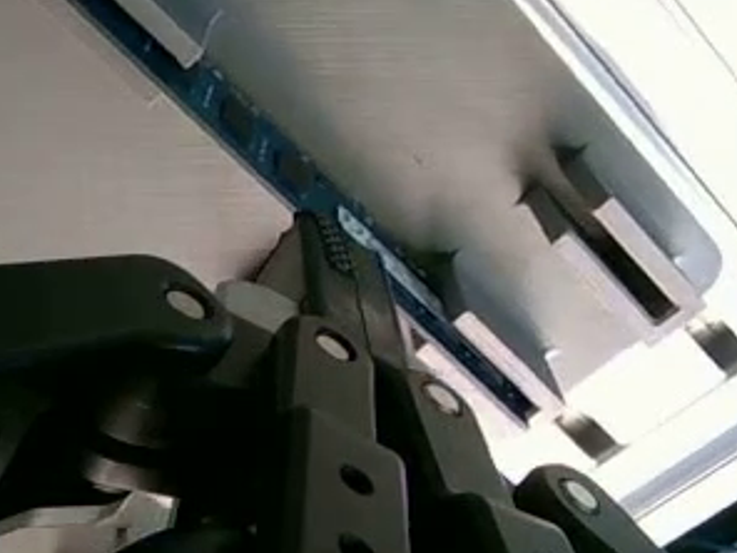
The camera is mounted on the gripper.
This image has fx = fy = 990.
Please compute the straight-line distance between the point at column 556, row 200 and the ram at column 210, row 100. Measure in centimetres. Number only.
7.9
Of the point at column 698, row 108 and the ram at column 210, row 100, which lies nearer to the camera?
ram at column 210, row 100
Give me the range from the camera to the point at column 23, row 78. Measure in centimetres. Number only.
20.3
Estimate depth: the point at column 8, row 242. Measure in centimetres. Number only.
21.9
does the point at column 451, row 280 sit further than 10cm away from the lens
yes
